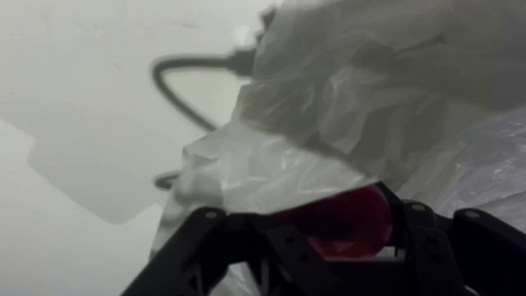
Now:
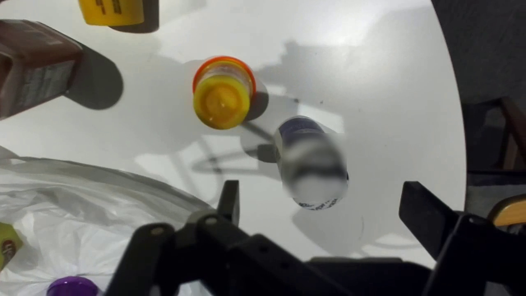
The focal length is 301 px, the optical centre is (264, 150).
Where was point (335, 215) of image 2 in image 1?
out of view
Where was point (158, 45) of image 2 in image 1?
out of view
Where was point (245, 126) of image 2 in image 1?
out of view
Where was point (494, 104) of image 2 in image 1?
out of view
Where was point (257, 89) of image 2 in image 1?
out of view
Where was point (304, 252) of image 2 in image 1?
out of view
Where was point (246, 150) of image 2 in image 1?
out of view
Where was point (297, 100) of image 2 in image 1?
out of view
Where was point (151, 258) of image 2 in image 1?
on the gripper
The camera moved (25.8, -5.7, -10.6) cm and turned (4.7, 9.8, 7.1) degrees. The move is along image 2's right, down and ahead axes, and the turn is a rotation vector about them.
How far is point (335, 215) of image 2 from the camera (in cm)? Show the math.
Same point in image 1: out of view, so can't triangulate
Depth ~ 31.6 cm
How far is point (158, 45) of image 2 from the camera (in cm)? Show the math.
Same point in image 1: out of view, so can't triangulate
Depth ~ 23.7 cm
